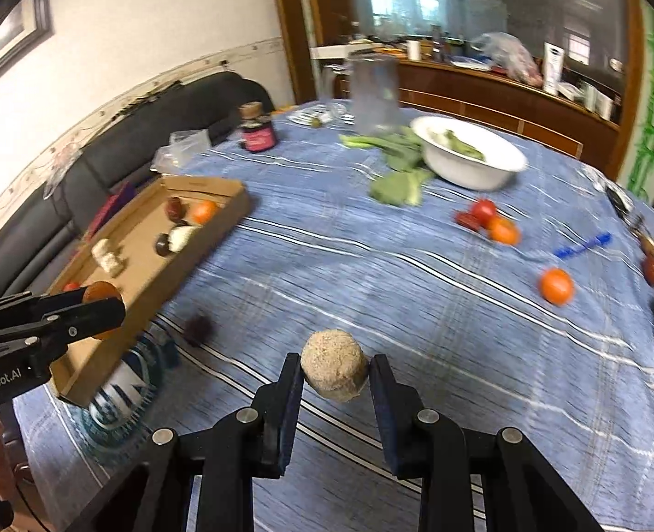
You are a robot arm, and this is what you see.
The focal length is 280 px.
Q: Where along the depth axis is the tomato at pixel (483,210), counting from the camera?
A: 25.2 cm, roughly.
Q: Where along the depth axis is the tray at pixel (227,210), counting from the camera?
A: 29.1 cm, roughly.
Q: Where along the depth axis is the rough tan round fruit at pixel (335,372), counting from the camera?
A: 10.3 cm, roughly.
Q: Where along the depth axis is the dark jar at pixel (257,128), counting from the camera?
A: 43.0 cm, roughly.
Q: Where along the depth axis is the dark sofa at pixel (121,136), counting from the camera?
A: 86.4 cm, roughly.
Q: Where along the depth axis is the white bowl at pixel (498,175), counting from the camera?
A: 26.7 cm, roughly.
